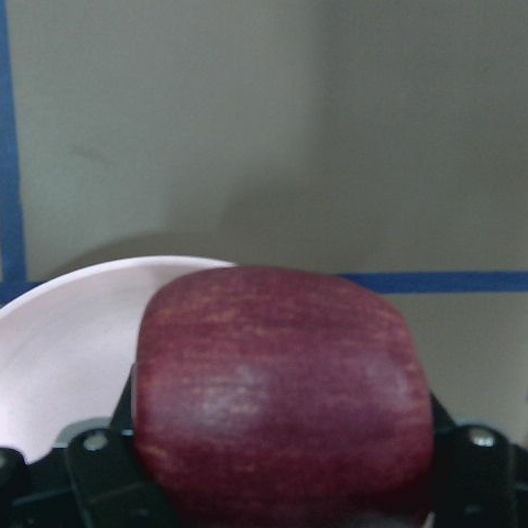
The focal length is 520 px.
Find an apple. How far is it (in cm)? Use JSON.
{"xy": [283, 404], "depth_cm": 10.8}
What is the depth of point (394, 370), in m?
0.115
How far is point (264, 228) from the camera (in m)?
0.224
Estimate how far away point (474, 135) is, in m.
0.223
